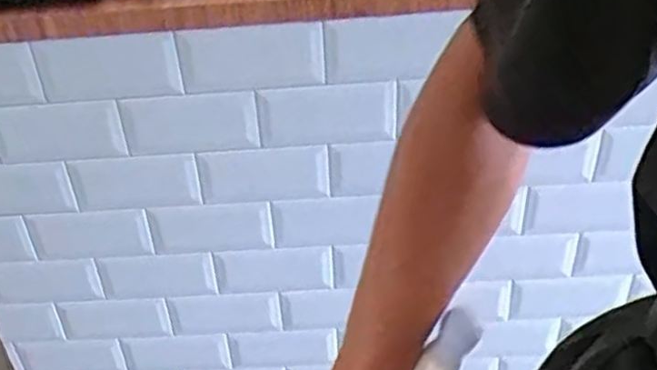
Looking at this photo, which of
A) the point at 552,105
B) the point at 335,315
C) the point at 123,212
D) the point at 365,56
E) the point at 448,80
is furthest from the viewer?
the point at 335,315

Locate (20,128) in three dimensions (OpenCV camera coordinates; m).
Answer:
(-0.459, -0.084, 1.053)

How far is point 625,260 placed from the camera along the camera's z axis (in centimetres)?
49.1

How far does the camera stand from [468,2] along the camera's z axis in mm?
946

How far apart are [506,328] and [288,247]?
65.4 centimetres

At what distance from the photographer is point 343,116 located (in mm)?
1049

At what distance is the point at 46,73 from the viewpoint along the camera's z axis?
0.987m

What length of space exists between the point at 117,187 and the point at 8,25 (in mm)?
292

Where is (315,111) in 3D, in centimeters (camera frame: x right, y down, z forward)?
(-1.9, -10.6, 104.3)

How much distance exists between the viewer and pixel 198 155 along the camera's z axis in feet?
3.534

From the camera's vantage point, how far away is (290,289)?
1260 millimetres

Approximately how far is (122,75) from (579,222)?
706 millimetres

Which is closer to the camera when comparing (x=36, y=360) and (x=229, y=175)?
(x=229, y=175)

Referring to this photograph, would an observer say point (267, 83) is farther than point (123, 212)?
No

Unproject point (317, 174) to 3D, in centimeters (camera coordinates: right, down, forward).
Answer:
(-1.7, -1.6, 109.5)

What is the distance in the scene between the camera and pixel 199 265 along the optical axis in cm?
120.6

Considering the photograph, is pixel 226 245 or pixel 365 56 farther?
pixel 226 245

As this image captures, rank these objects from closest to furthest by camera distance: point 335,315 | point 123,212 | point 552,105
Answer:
point 552,105 → point 123,212 → point 335,315

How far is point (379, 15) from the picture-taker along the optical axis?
94.2cm

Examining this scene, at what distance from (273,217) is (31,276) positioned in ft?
1.454

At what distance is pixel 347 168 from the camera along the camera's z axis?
42.86 inches

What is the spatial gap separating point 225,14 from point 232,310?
21.90 inches

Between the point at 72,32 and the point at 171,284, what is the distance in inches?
18.46
